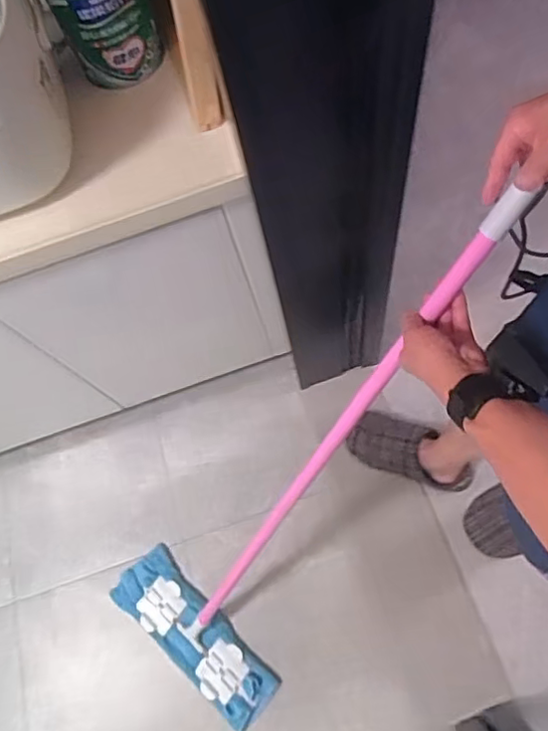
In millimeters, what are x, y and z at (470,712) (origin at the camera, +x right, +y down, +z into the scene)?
(359, 617, 1243)

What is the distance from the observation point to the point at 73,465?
1492mm

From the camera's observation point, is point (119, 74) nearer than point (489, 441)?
No

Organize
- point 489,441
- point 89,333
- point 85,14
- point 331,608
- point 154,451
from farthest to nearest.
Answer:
1. point 154,451
2. point 331,608
3. point 89,333
4. point 85,14
5. point 489,441

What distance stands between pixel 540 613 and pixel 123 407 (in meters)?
0.95

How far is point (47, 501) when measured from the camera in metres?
1.48

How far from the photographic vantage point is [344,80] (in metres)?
0.81

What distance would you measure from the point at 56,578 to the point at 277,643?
0.52 m

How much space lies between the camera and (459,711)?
124.5cm

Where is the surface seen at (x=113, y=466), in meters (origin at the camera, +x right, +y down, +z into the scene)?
(-0.393, 0.230, 1.482)

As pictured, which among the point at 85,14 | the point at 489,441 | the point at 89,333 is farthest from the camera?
the point at 89,333

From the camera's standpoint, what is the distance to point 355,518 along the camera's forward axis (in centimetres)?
137.0

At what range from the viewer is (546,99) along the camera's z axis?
485mm

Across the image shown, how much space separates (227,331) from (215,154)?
24.73 inches

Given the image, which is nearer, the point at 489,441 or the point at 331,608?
the point at 489,441

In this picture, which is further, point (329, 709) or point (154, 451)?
point (154, 451)

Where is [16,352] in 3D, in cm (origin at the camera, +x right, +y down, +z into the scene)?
(-50.9, -3.4, 114.7)

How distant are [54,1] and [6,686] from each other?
4.530ft

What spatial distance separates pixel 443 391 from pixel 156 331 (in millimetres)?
821

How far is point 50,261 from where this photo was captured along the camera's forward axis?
0.76 m

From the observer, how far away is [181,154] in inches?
29.15

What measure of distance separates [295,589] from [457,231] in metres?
0.95

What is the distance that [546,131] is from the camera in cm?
48.3
